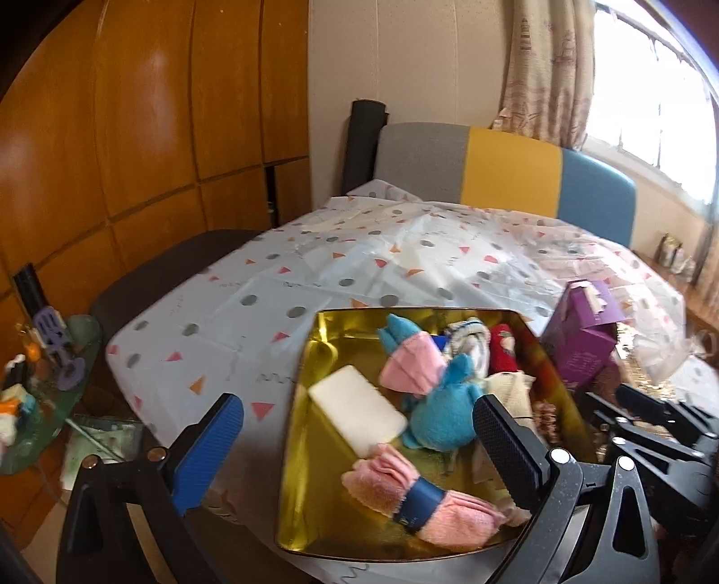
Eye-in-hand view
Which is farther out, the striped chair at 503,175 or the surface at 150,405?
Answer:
The striped chair at 503,175 is more distant.
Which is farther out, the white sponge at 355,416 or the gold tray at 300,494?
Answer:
The white sponge is more distant.
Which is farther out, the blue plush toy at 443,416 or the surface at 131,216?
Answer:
The surface at 131,216 is more distant.
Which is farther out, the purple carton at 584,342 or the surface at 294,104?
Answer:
The surface at 294,104 is more distant.
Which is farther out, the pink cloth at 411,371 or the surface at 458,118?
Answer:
The surface at 458,118 is more distant.
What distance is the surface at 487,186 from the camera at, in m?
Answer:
Roughly 0.871 m.
